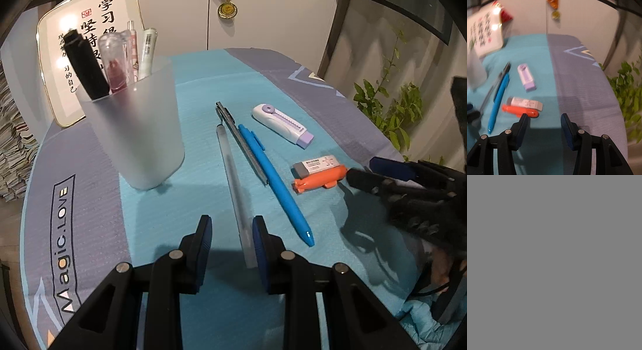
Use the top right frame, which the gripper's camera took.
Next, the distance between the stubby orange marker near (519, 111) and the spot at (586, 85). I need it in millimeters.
roughly 147 mm
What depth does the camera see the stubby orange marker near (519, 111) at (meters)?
roughly 0.125 m
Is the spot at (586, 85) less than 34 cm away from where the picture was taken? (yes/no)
yes
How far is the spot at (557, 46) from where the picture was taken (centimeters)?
roughly 29.1 cm
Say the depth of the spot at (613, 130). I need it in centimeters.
roughly 12.1 cm
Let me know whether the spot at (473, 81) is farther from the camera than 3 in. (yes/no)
yes
